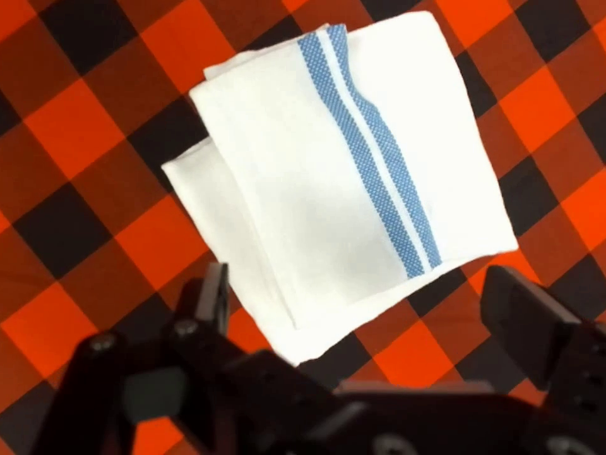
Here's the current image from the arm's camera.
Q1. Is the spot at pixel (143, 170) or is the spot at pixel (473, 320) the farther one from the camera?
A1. The spot at pixel (473, 320)

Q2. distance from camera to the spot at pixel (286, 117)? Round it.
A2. 23 cm

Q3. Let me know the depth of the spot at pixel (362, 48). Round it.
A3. 25 cm

